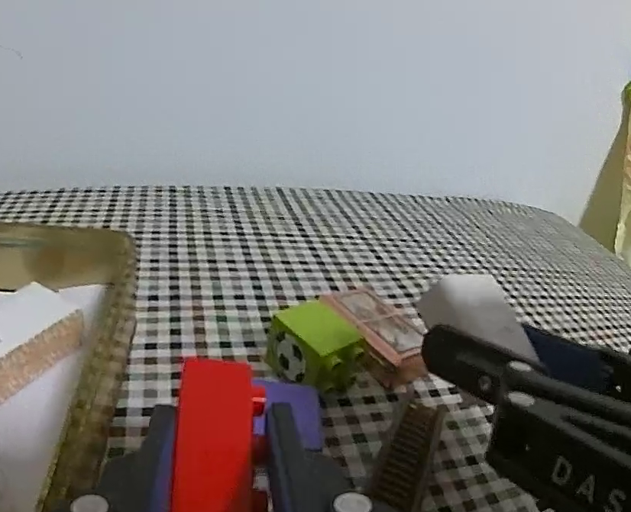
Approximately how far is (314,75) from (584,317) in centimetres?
34.3

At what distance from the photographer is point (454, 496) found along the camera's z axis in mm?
182

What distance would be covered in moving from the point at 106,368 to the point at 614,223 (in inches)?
29.91

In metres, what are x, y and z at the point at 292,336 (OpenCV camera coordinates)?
(-0.010, 0.038, 0.219)

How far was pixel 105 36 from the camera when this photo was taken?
0.361 metres

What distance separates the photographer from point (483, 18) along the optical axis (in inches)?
18.54

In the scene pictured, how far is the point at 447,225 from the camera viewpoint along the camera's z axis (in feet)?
1.587

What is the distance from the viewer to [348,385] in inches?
8.99

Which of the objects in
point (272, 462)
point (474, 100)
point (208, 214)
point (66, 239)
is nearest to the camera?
point (272, 462)

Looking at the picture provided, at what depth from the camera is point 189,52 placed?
0.398 meters

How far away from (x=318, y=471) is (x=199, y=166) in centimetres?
40.9

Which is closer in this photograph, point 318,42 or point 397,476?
point 397,476

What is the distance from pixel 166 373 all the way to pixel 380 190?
382 mm

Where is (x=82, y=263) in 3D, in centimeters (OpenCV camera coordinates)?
(-12.5, 0.3, 23.1)

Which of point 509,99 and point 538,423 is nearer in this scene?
point 538,423

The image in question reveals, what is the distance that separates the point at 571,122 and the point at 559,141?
0.120 ft

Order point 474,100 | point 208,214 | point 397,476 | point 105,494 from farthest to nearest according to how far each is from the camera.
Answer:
point 474,100 > point 208,214 > point 397,476 > point 105,494

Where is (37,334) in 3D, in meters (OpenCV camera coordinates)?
(-0.118, 0.033, 0.172)

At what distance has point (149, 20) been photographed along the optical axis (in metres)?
0.369

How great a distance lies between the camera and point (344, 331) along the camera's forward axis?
0.226 meters

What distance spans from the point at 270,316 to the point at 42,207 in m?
0.240

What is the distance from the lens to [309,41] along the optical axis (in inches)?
16.93

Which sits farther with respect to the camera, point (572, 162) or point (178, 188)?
point (572, 162)
